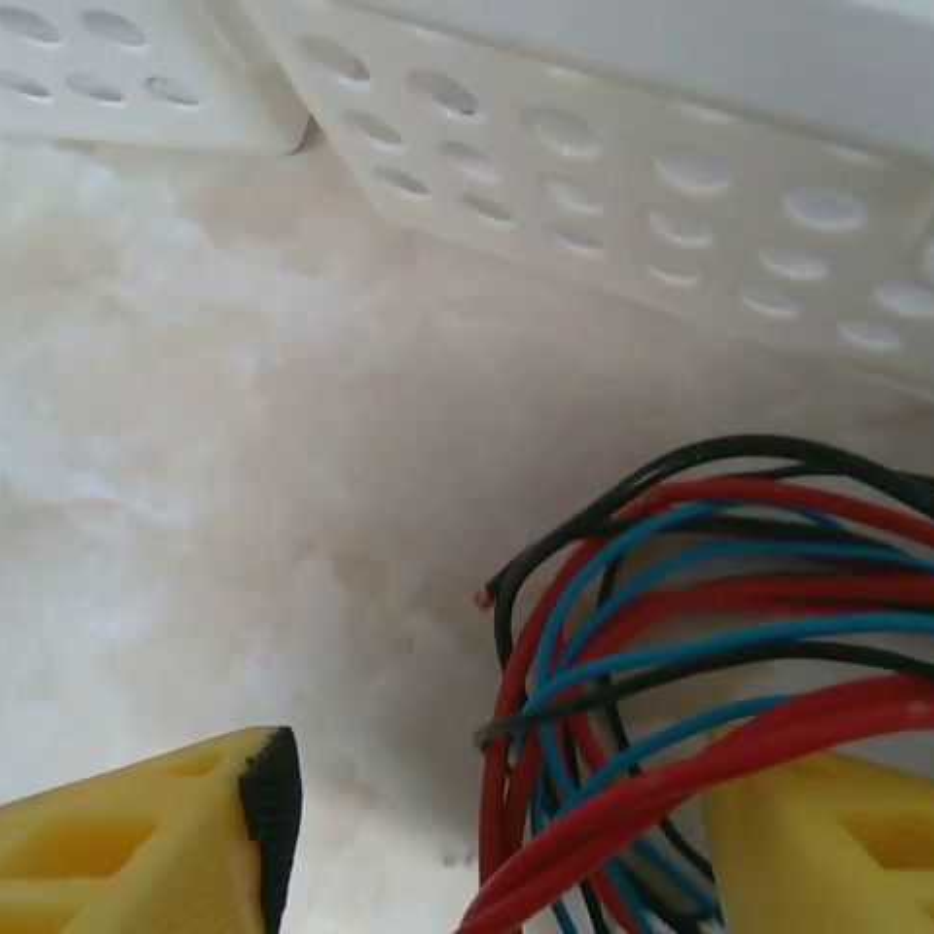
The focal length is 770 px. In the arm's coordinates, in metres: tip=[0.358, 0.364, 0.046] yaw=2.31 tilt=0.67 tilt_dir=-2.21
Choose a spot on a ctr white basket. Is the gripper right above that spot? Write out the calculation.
Ctr white basket: pixel (898, 267)
Where the gripper would land: (519, 740)
Gap right in the image ~ 0.047 m
Gap up in the image ~ 0.055 m
Image right, in the arm's axes = (cos(yaw), sin(yaw)) = (cos(2.31), sin(2.31)) = (-0.674, 0.739)
Image up, in the arm's axes = (-sin(yaw), cos(yaw)) = (-0.739, -0.674)
Move = gap right * image right + gap up * image up = 0.047 * (-0.674, 0.739) + 0.055 * (-0.739, -0.674) = (-0.072, -0.002) m
New position = tip + move = (0.358, 0.364) + (-0.072, -0.002) = (0.286, 0.362) m
Distance to move = sqrt((-0.072)**2 + (-0.002)**2) = 0.072 m
Lined up (within 0.02 m)? 0.072 >= 0.02, so no
